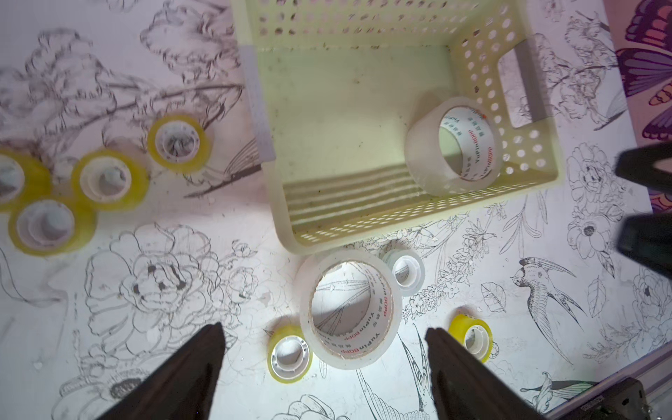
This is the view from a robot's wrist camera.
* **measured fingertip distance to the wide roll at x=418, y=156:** 22.3cm
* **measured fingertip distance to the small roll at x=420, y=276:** 19.4cm
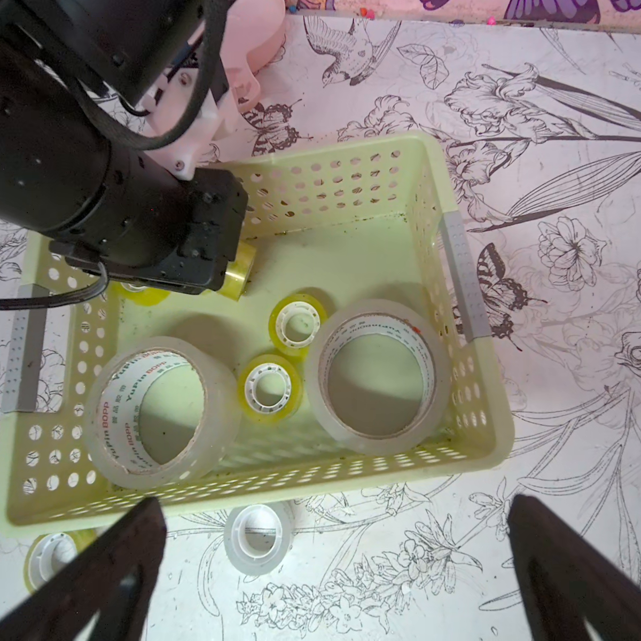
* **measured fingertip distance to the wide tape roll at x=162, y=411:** 24.3cm
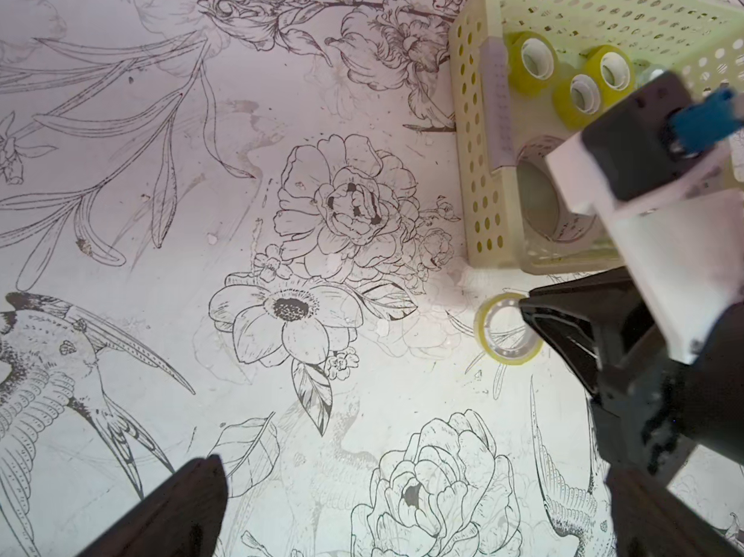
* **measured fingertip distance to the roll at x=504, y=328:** 24.5cm
